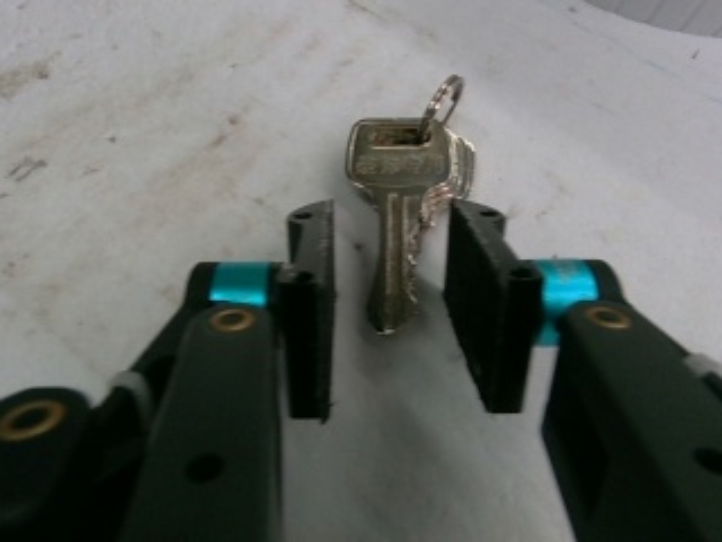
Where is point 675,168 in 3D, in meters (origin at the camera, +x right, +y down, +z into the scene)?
(0.081, -0.027, 0.128)

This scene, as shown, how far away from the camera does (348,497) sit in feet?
0.301

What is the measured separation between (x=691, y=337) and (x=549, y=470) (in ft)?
0.149

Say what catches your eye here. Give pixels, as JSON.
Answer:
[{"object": "ring", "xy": [454, 84]}]

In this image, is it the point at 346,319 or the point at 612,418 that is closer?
the point at 612,418

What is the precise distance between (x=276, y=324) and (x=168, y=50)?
0.328 ft

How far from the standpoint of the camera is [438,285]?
0.106m

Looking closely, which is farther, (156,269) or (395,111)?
(395,111)

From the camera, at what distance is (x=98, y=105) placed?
4.94 inches

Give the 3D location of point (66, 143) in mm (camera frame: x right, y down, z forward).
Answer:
(-74, -32, 120)

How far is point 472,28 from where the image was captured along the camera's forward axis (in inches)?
5.70

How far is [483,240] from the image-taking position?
82 millimetres

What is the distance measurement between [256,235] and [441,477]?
0.065 metres

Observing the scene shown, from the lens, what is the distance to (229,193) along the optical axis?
0.383 feet

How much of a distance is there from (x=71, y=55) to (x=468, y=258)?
4.82 inches

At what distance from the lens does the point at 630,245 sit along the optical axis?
0.118 meters

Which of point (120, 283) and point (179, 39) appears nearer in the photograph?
point (120, 283)

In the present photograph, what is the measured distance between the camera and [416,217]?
9.9 centimetres
